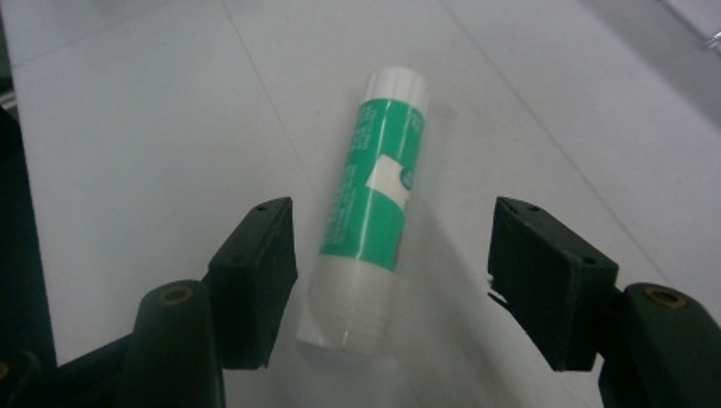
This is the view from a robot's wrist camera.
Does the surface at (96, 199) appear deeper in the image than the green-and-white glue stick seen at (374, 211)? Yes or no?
yes

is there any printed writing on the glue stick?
yes, there is

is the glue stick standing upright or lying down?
lying down

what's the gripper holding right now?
it isn't holding anything.

